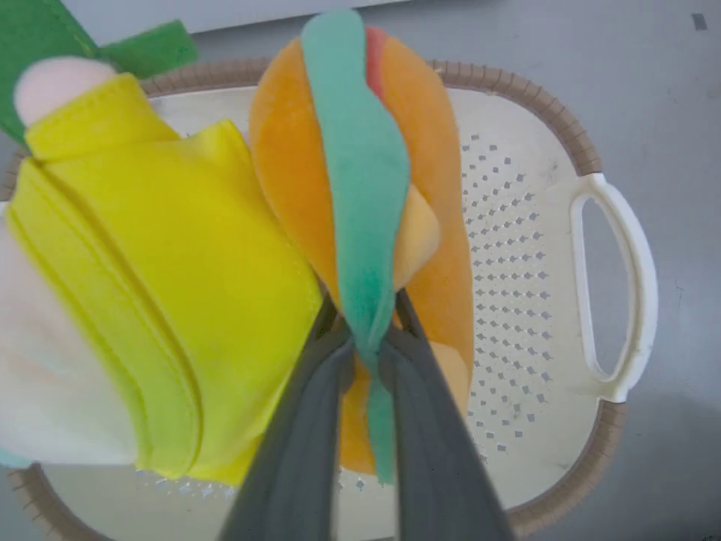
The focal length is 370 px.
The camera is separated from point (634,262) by 16 cm.
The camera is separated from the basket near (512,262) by 25 cm.
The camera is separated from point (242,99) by 19 cm.
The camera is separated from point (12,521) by 31 cm.
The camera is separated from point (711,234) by 35 cm.
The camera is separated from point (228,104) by 20 cm.
